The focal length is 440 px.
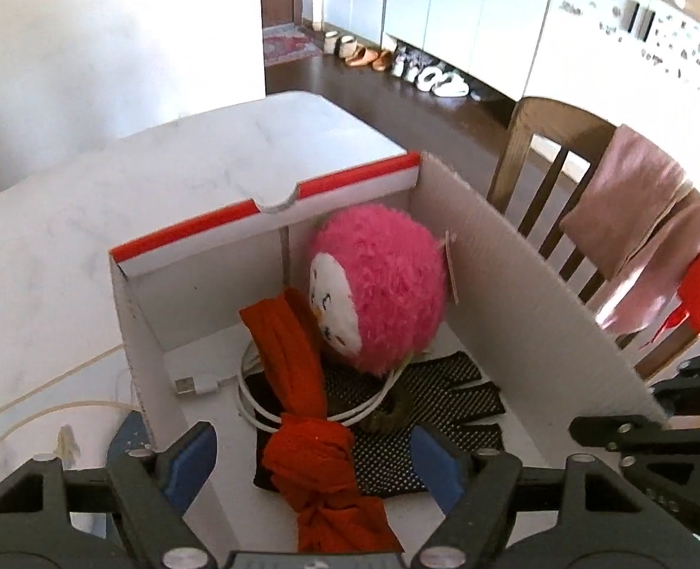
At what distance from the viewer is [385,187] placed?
0.283 meters

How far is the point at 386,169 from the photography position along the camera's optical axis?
276 millimetres

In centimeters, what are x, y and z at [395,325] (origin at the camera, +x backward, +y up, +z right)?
(-22.2, -2.1, 2.4)

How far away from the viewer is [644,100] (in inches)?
51.33

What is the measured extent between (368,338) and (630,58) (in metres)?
1.763

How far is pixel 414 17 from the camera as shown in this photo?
2.069 m

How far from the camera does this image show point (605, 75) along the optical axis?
55.03 inches

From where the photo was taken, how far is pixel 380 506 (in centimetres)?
20.2

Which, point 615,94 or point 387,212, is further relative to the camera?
point 615,94

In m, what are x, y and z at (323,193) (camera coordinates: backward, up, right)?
(-0.261, 0.055, -0.015)

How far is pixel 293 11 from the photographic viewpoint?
9.033ft

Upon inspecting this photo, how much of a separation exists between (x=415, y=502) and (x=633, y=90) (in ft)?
5.839

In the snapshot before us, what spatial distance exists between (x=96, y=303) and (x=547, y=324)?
1.089 feet

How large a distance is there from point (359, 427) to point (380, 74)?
2431 mm

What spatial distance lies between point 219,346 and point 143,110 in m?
1.074

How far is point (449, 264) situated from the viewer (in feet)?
0.915

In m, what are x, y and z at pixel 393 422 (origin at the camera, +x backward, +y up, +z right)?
(-0.254, -0.083, 0.027)

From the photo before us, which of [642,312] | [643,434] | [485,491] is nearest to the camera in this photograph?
[485,491]

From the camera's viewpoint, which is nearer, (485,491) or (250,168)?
(485,491)

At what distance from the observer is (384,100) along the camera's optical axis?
2.095 meters

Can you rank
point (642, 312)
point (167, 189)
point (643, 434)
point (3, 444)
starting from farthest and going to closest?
1. point (642, 312)
2. point (167, 189)
3. point (3, 444)
4. point (643, 434)

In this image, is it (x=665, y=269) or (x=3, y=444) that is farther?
(x=665, y=269)

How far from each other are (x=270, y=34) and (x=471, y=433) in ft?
10.028
